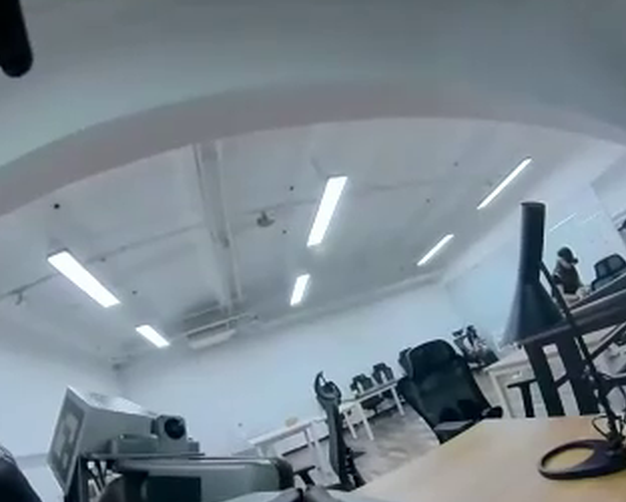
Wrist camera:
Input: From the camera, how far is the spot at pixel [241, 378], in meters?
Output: ~4.89 metres.
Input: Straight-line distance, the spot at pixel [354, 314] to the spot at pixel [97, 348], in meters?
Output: ~4.83 metres.
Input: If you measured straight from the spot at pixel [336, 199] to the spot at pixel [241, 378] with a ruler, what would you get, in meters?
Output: ~3.52 metres.
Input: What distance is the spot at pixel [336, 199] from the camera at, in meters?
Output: ~3.27 metres.
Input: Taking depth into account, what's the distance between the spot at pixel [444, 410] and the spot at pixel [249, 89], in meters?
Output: ~1.82 metres.
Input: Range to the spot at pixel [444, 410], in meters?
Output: ~1.48 metres.
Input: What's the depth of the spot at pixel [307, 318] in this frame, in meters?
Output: ~5.54 metres.
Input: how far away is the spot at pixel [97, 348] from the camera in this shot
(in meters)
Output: ~4.61 metres.
